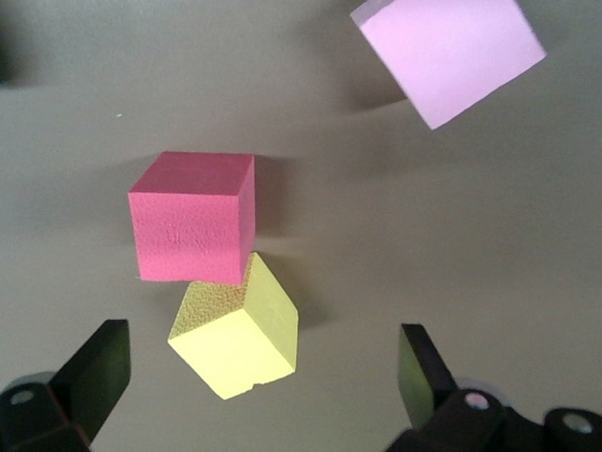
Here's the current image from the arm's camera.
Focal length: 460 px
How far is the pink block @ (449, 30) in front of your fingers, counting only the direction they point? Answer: Approximately 0.048 m.
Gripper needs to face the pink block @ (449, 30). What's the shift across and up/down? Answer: 0.079 m right; 0.122 m up.
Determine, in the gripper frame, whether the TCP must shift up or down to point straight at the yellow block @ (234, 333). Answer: Down.
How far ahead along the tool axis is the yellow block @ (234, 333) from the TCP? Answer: Approximately 0.115 m.
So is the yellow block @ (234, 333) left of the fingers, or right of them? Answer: Left.
